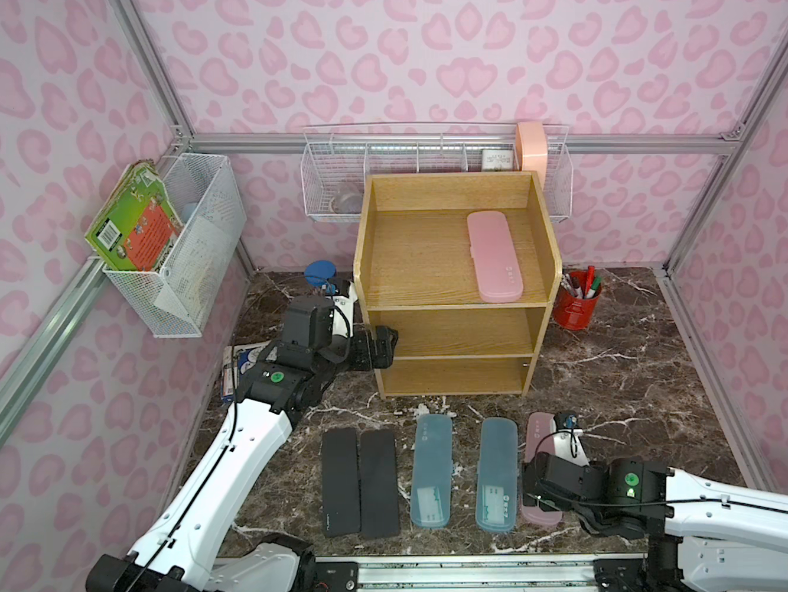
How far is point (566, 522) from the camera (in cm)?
81.6
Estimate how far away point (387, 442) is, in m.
0.909
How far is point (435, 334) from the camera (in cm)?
88.0
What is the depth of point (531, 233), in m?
0.845
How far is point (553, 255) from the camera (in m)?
0.696
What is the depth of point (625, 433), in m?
0.926
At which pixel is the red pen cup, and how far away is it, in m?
(573, 307), 1.058 m
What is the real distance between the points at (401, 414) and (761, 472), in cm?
75.7
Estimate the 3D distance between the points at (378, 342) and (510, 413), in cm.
40.5
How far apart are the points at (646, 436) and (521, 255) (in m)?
0.474
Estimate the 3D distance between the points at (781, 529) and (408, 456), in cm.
61.0
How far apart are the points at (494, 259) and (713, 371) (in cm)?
67.9
